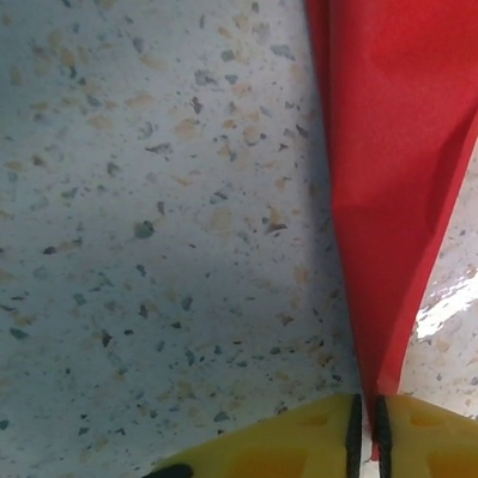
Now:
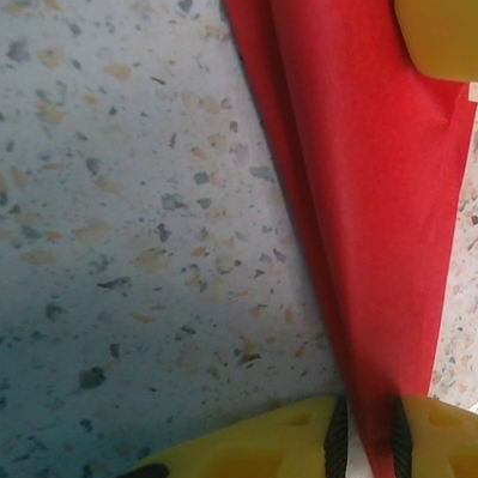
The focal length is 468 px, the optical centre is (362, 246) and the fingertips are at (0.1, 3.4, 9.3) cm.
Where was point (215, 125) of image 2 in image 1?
[238, 7]
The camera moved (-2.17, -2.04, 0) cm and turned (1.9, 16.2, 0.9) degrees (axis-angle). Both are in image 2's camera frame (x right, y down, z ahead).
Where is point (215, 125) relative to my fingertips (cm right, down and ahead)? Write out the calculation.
Match in image 1: (238, 7)
Lens distortion: small
Corrected for the turn = (238, 7) rotated by (-1.9, -16.2, -0.9) degrees = (80, 1)
Parallax in x = 80 - 215 = -135 px
Pixels from centre = 80 - 362 = -282 px
Depth = (focal length · move right - pixels from centre · move ahead) / parallax = (468 · (-2.17) - (-282) · 0) / (-135) = (-1015.56 - 0) / (-135) = -1015.56 / (-135) = 7.5 cm
Right of the camera = (x - centre x) · depth / focal length = (215 - 362) · 7.5 / 468 = -2.4 cm
Down from the camera = (y - centre y) · depth / focal length = (125 - 246) · 7.5 / 468 = -1.9 cm
From the fingertips = (right, down, depth) - fingertips = (-2.4, -1.9, 7.5) - (0.1, 3.4, 9.3) = (-2.5, -5.3, -1.8) cm
Between the fingers? no
